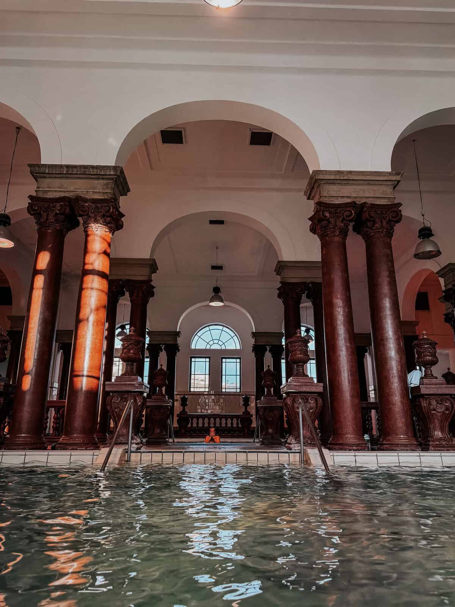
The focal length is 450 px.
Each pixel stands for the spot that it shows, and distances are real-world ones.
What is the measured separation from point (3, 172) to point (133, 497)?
10180mm

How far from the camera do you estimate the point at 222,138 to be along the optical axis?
9883 mm

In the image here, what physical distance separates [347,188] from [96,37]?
15.7ft

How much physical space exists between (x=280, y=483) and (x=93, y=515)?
1.86 m

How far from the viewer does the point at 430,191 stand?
1152 cm

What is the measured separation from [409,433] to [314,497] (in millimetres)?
3902

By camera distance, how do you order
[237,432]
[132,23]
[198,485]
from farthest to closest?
[237,432]
[132,23]
[198,485]

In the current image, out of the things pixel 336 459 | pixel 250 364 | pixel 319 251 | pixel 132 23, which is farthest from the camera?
pixel 250 364

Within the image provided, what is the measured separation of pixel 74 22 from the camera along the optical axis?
23.6 ft

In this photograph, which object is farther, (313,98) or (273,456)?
(313,98)

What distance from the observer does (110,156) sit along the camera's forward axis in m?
7.30

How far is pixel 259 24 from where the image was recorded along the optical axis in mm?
7207

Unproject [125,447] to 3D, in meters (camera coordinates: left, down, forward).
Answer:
(1.40, 1.97, 6.21)

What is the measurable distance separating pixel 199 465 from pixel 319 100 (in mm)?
6163

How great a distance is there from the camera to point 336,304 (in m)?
6.96

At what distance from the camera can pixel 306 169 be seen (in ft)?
35.8

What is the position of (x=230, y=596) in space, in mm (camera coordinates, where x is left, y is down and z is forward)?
(-9, 898, 1386)

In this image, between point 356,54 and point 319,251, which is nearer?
point 356,54

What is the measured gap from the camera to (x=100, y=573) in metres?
1.58

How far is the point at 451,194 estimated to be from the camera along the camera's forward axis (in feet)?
38.0

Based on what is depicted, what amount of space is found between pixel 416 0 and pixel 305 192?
3180 millimetres

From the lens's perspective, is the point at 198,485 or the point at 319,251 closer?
the point at 198,485

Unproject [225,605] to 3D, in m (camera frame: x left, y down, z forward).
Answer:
(0.00, 0.88, 1.32)
